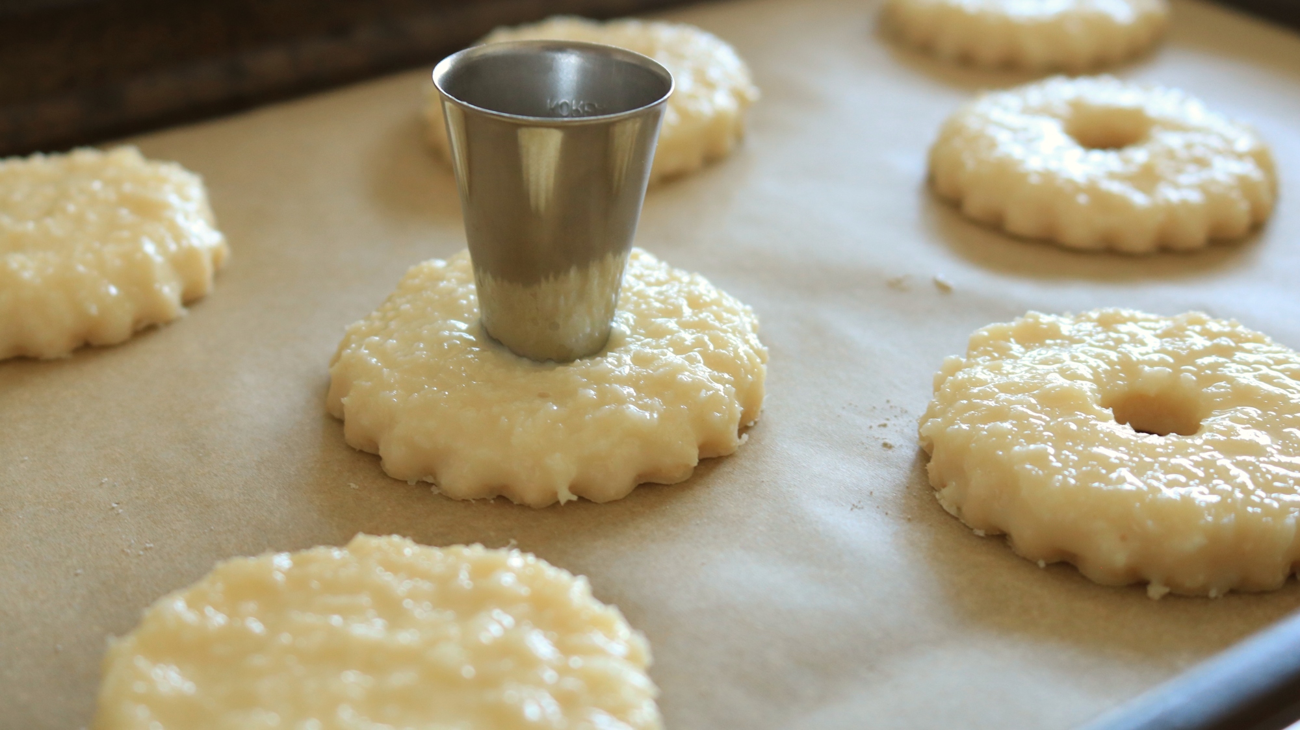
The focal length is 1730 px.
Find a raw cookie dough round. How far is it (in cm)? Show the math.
Location: (550, 408)
Opposite edges: (331, 396), (760, 380)
Apparent size = √((760 − 331)² + (396 − 380)²) = 429 px
True size ≈ 5.9 cm
Depth = focal length × true size / apparent size = 1730 × 5.9 / 429 = 23.8 cm
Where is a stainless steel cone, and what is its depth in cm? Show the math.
Location: (550, 180)
Opposite edges: (547, 357), (552, 43)
Apparent size = √((552 − 547)² + (357 − 43)²) = 314 px
True size ≈ 4.2 cm
Depth = focal length × true size / apparent size = 1730 × 4.2 / 314 = 23.1 cm
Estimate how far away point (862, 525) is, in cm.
23.1
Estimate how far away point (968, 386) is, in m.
0.240
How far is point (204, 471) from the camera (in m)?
0.238
